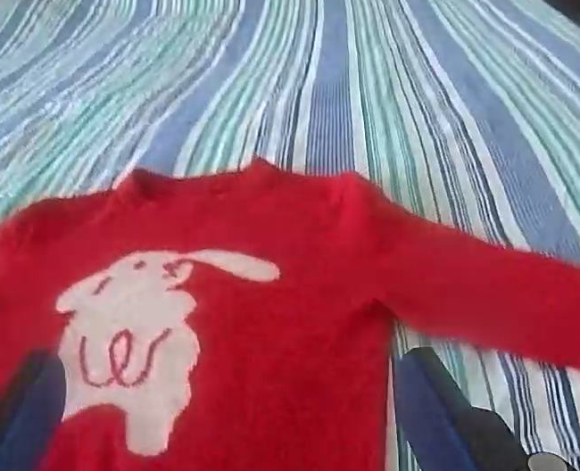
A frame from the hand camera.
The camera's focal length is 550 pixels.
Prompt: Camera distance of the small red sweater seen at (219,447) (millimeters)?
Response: 304 mm.

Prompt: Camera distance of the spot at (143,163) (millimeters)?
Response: 629 mm.

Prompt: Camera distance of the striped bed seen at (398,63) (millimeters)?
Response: 851 mm.

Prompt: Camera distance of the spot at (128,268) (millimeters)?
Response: 467 mm.

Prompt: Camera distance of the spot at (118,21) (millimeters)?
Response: 1333 mm.

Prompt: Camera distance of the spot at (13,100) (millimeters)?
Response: 927 mm.

